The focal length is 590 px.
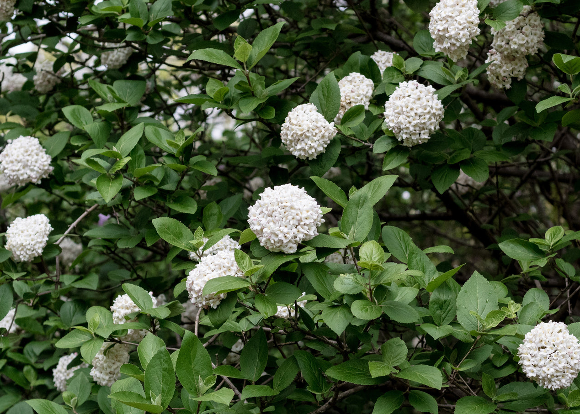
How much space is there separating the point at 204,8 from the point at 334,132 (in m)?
1.00

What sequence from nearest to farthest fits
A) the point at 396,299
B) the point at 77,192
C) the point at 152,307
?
1. the point at 396,299
2. the point at 152,307
3. the point at 77,192

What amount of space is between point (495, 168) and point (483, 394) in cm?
138

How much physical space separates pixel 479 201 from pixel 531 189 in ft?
1.60

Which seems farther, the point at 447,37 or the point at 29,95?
the point at 29,95

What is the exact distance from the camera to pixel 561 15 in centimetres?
274

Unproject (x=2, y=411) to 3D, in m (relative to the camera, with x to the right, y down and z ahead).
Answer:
(-1.39, 0.99, 2.81)

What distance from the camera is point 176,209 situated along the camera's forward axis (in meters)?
2.33

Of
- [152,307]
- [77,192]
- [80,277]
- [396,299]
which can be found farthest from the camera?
[77,192]

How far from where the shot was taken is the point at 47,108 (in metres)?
3.49

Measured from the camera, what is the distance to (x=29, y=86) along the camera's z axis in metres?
3.40

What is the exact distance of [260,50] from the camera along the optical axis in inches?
87.8

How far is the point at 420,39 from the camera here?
2.58 meters

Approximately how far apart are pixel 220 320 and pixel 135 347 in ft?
2.32

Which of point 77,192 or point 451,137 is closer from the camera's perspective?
point 451,137

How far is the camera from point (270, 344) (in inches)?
93.2

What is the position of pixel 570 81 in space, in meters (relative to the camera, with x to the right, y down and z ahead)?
(1.26, -0.57, 2.74)

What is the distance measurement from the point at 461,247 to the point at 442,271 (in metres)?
2.99

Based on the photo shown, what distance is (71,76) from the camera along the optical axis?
10.9 ft

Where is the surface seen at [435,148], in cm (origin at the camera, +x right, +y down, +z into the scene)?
(59, -24, 244)

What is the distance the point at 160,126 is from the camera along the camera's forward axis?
109 inches

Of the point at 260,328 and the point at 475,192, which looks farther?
the point at 475,192

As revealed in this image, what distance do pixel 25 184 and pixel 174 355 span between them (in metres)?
1.48
